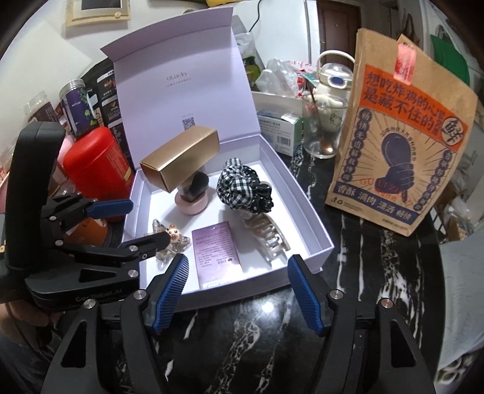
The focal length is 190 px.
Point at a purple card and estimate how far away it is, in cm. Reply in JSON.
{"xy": [216, 252], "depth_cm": 21.2}
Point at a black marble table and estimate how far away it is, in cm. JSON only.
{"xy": [242, 339], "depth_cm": 16.1}
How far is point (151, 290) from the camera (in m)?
0.08
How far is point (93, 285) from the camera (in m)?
0.08
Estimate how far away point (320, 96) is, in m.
0.30
